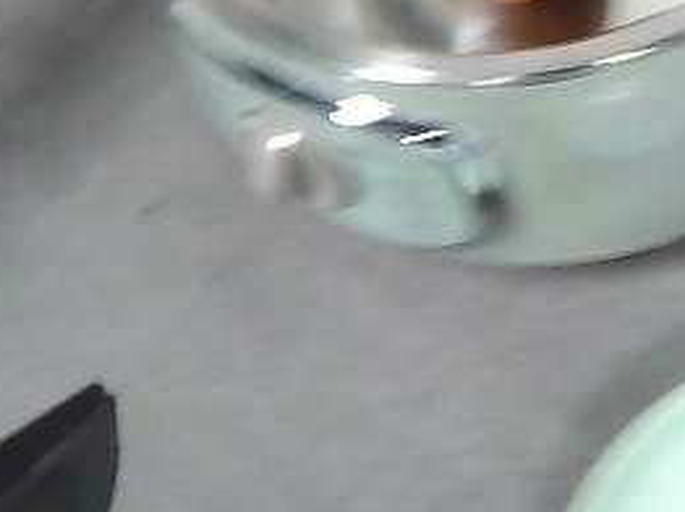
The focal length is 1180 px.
[request] i need the depth for the spot at x=145, y=56
[reply] 50.3 centimeters
[request] Is the spot at x=623, y=147 more distant from the camera than 50 centimeters? Write 1 for yes and 0 for no.
[reply] 0
[request] From the camera's viewpoint, is the spot at x=11, y=246 closer in than the spot at x=461, y=163? Write 1 for yes and 0 for no.
[reply] 0
